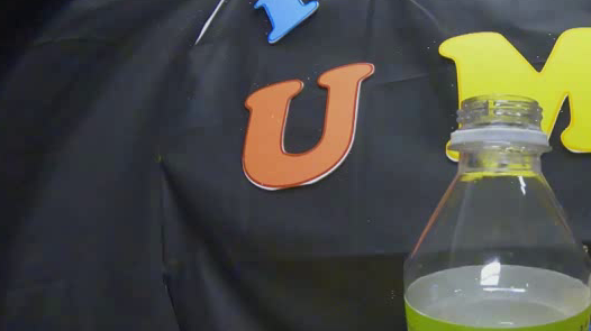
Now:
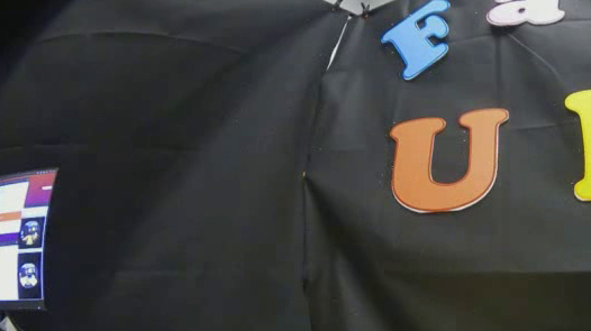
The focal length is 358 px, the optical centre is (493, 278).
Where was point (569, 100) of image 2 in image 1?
[444, 46]
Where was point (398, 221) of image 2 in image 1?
[248, 202]
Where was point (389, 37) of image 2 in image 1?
[262, 2]
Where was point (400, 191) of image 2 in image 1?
[250, 167]
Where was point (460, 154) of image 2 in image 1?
[315, 118]
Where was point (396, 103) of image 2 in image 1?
[256, 70]
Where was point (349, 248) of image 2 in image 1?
[206, 238]
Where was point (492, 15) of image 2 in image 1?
out of view
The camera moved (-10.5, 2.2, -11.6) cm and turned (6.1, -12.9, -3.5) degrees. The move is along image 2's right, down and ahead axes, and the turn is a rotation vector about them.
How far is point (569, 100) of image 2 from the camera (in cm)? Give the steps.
Same point in image 1: (444, 46)
Lens distortion: too large to triangulate
Depth ≈ 68.9 cm
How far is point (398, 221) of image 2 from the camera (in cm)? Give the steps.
Same point in image 1: (248, 202)
Lens distortion: too large to triangulate
Depth ≈ 77.7 cm
